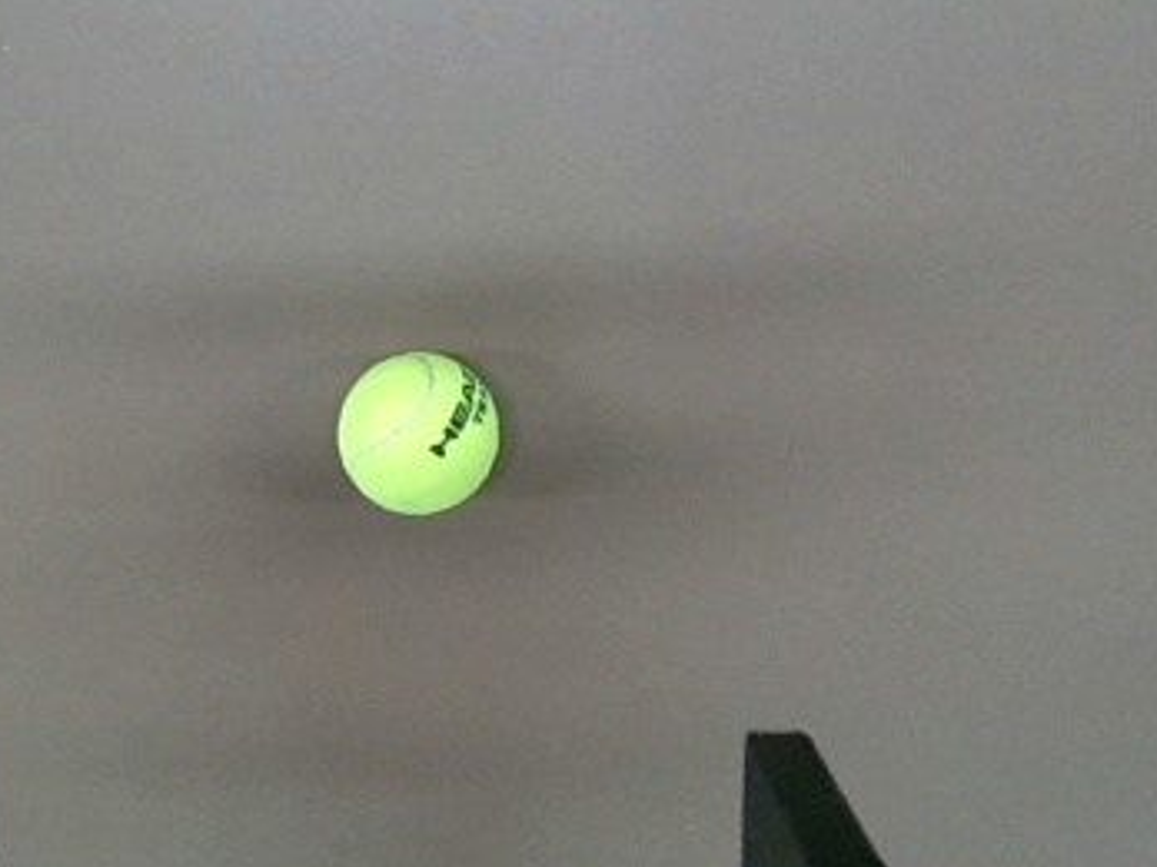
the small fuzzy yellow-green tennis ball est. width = 61 mm
